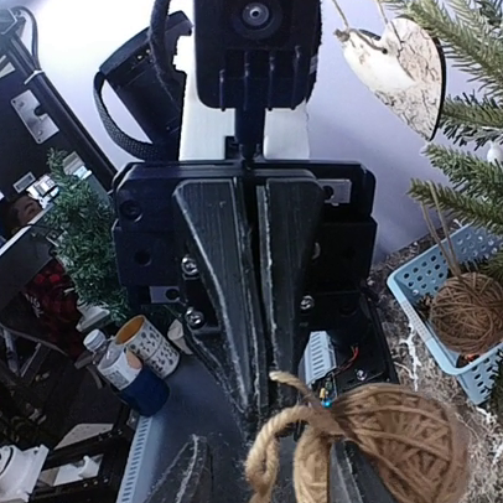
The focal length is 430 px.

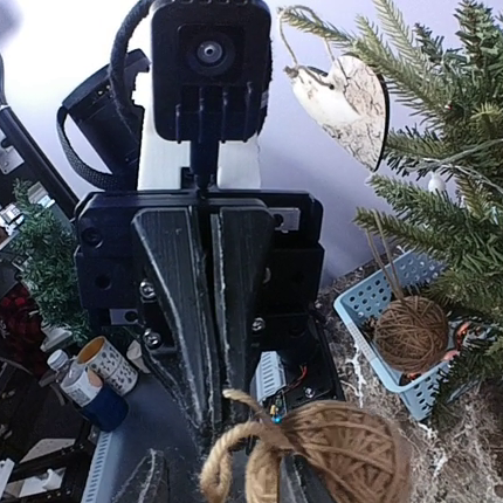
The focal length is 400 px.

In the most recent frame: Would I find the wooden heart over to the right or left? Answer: right
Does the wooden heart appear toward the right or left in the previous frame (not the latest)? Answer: right
